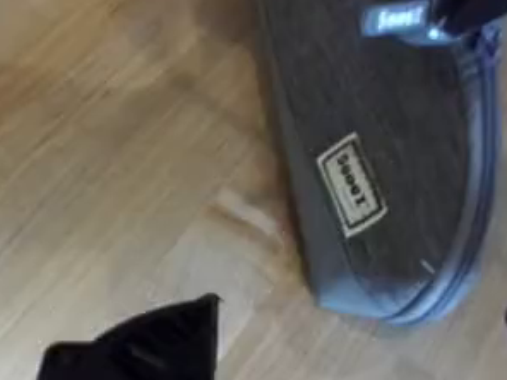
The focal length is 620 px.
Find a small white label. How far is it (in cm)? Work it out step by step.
Pixel: (343, 166)
Edges: (331, 193), (373, 176)
Apparent span = sqrt((373 - 331)^2 + (193 - 176)^2) = 45 px
Actual span: about 1.9 cm
Depth = focal length * actual span / apparent span = 620 * 1.9 / 45 = 26.2 cm
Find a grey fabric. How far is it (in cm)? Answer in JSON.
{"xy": [370, 88], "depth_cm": 24.7}
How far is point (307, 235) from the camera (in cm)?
27.5
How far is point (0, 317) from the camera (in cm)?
24.2
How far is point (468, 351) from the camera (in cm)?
28.3
